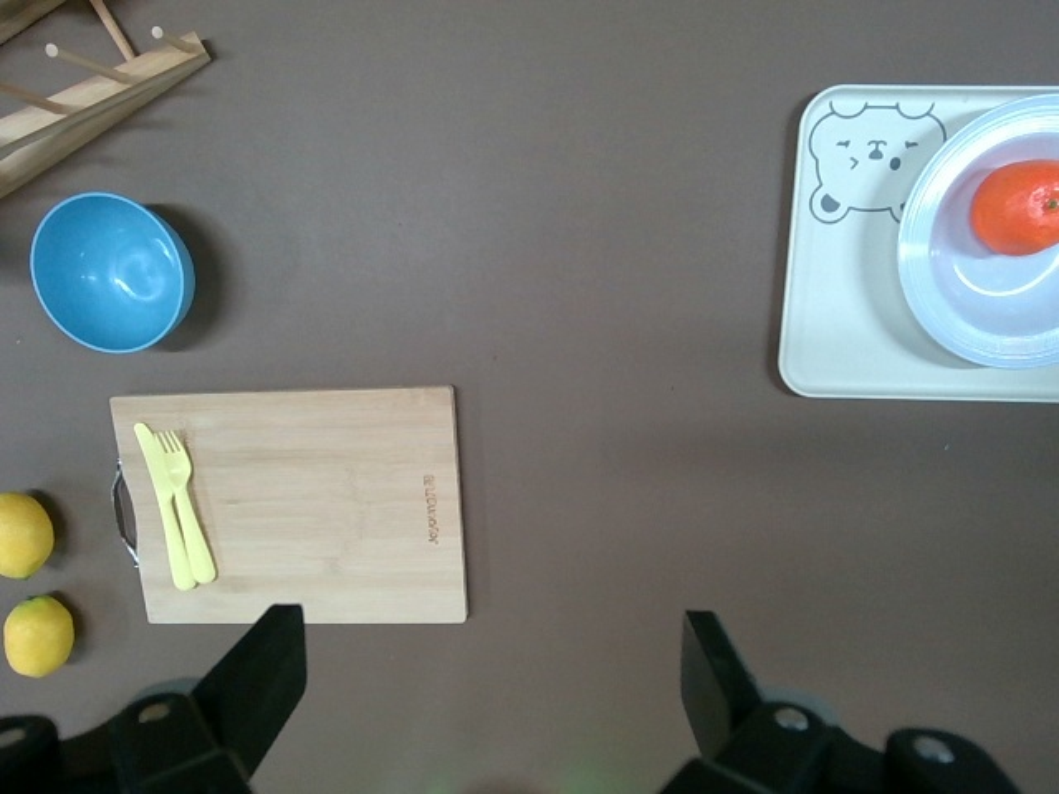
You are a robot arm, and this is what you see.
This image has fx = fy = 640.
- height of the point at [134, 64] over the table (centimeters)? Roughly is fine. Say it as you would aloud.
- Two centimetres
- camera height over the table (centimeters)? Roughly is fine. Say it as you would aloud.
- Fifty-nine centimetres
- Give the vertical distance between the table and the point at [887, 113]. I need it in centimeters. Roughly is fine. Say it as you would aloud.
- Zero centimetres
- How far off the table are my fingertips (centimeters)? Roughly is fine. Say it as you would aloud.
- Forty-four centimetres
